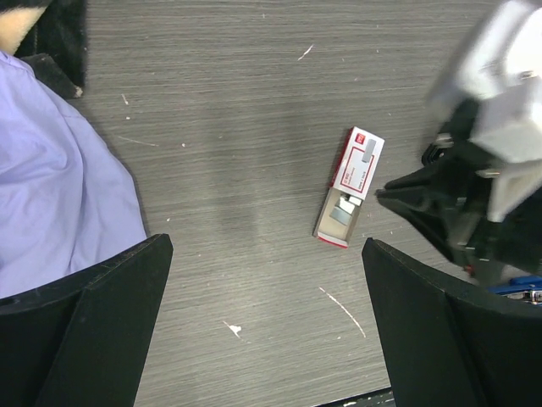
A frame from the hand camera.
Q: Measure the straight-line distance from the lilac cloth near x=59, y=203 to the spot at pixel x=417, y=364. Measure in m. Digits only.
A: 0.280
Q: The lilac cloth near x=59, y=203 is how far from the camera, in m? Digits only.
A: 0.268
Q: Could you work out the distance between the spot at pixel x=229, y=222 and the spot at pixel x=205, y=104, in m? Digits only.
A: 0.118
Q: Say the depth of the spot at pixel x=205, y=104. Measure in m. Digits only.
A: 0.324
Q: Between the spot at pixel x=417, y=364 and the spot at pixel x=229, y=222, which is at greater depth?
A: spot at pixel x=229, y=222
